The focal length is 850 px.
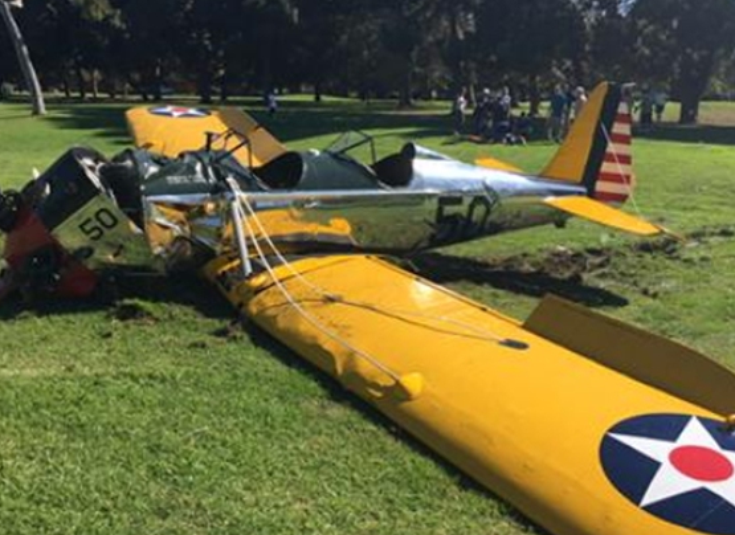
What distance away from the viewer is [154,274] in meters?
7.78

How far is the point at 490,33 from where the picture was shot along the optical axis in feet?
145

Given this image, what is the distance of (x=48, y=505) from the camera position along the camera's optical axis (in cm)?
438

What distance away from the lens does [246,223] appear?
25.9 ft

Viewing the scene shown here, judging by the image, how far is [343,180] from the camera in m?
8.59

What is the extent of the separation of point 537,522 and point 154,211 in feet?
15.4

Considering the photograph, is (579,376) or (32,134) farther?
(32,134)

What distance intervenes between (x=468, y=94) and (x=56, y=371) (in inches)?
1980

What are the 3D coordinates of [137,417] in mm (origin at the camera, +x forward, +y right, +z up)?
(5457, -1476, -962)

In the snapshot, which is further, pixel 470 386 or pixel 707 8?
pixel 707 8

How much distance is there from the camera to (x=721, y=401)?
15.6 ft

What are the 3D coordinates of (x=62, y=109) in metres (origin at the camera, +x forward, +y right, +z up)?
(42.46, -15.29, 7.94)

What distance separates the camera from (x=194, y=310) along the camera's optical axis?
7.82m

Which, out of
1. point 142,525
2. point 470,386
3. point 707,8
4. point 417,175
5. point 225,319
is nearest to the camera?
point 142,525

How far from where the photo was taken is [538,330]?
227 inches

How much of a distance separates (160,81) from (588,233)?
62067 millimetres

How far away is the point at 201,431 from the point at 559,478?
2.24m

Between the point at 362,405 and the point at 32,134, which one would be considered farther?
the point at 32,134

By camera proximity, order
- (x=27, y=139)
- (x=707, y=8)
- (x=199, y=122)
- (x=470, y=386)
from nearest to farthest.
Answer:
(x=470, y=386) < (x=199, y=122) < (x=27, y=139) < (x=707, y=8)

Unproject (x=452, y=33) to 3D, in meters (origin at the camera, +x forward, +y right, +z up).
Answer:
(50.93, 5.09, 14.03)

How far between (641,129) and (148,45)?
37.8m

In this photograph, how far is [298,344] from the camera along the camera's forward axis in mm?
6292

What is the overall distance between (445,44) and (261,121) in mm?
17170
